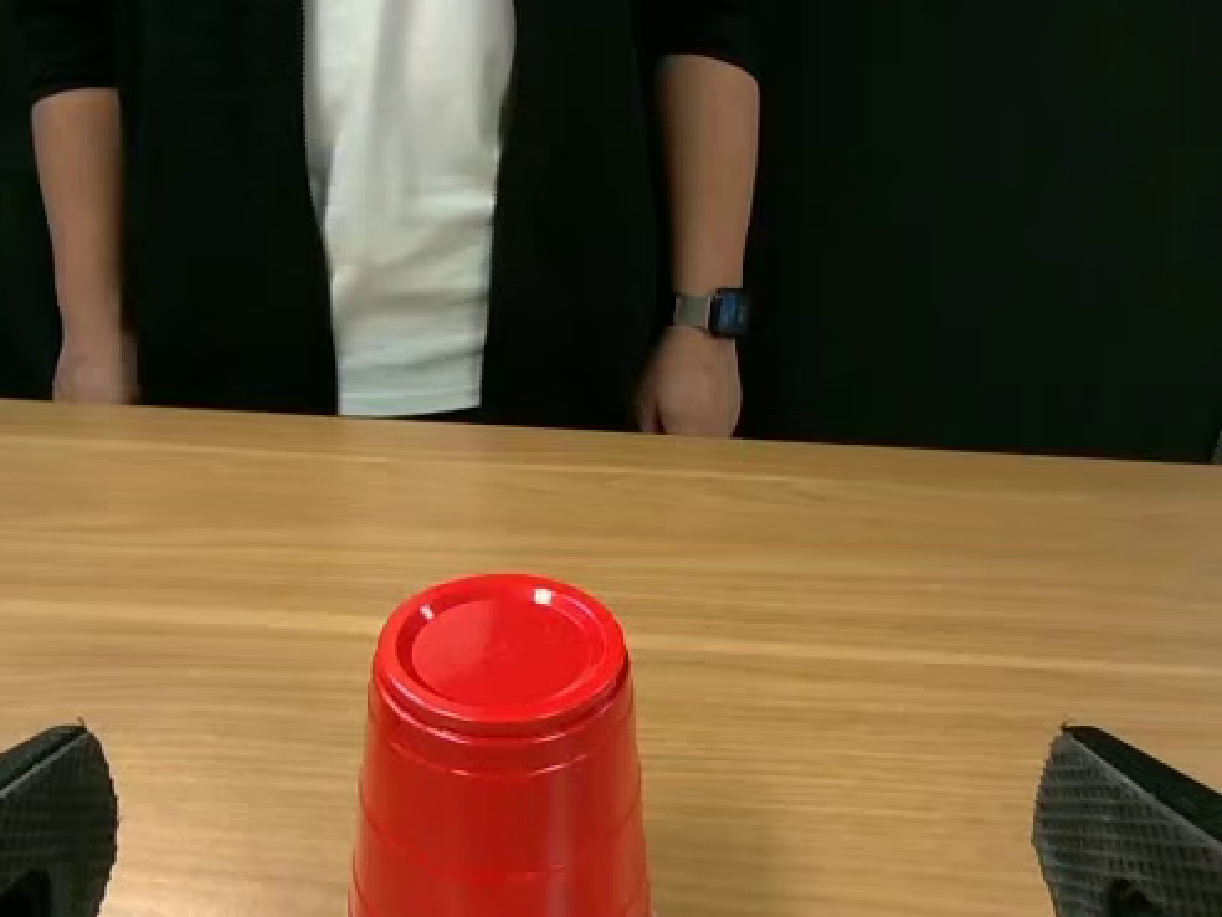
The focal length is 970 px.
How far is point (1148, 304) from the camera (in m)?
0.79
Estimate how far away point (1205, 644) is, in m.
0.44
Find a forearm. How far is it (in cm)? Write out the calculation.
Position in the image: (80, 120)
Edges: (76, 90), (76, 334)
Span in pixels = 334 - 90 = 244 px
True span ≈ 17.0 cm
Distance = focal length * true span / span in pixels = 970 * 17.0 / 244 = 67.6 cm
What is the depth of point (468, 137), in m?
0.64
